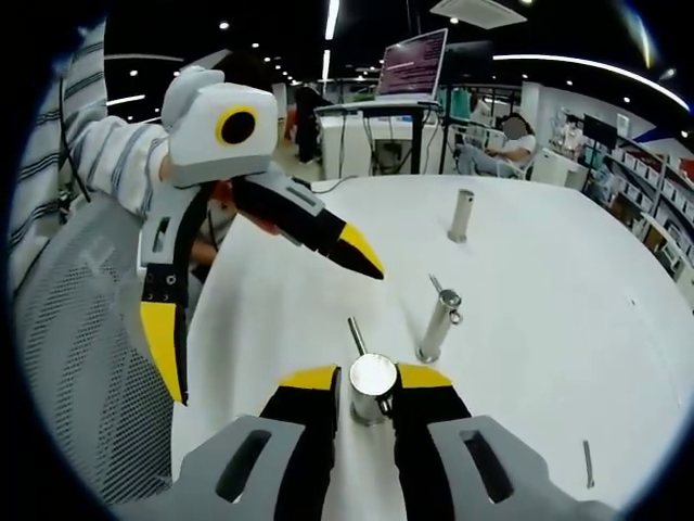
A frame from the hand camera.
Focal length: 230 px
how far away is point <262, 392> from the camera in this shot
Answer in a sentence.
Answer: Point <262, 392> sits 0.132 m from the camera.
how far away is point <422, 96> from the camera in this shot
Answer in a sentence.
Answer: Point <422, 96> sits 0.472 m from the camera.
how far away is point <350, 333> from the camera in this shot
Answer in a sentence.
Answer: Point <350, 333> sits 0.174 m from the camera.
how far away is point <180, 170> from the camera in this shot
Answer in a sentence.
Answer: Point <180, 170> sits 0.098 m from the camera.
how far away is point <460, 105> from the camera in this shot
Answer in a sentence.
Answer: Point <460, 105> sits 1.289 m from the camera.
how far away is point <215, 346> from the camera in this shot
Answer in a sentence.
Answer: Point <215, 346> sits 0.158 m from the camera.
